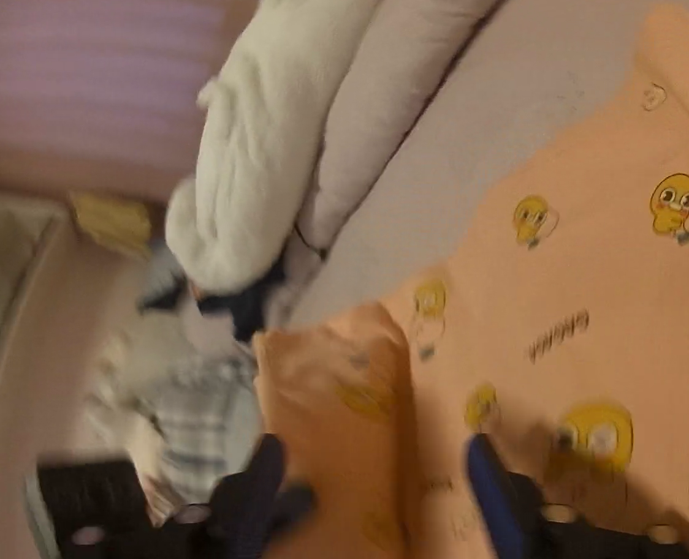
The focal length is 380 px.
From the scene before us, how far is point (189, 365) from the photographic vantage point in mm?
1114

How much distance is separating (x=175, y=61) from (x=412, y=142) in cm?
114.2

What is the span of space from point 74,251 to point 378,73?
1.746m

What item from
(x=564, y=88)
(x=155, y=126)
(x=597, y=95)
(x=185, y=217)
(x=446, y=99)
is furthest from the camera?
(x=155, y=126)

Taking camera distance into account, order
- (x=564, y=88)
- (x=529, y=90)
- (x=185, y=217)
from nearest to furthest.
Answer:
1. (x=564, y=88)
2. (x=529, y=90)
3. (x=185, y=217)

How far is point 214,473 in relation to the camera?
79.9cm

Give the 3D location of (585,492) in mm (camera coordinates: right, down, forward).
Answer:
(73, 62, 84)

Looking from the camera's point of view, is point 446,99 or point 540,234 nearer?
point 540,234

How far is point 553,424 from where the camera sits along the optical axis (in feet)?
0.345

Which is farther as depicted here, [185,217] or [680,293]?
[185,217]

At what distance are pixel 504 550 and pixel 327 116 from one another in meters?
0.490

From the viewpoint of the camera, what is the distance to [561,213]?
136 millimetres

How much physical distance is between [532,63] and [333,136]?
0.298 m

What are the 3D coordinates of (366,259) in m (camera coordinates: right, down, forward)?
(0.023, -0.022, 0.411)

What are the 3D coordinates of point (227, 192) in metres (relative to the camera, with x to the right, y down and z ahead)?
(-0.163, -0.125, 0.506)

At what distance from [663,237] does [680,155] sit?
3.9 centimetres

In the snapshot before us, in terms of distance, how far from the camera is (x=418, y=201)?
1.011 ft

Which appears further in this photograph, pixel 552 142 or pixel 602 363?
pixel 552 142

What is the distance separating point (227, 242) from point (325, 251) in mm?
158

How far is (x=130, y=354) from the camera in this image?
1.330 meters

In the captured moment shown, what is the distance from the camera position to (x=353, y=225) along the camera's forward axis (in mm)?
499

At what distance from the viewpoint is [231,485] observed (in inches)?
3.40

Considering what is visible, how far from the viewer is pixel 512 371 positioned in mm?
132
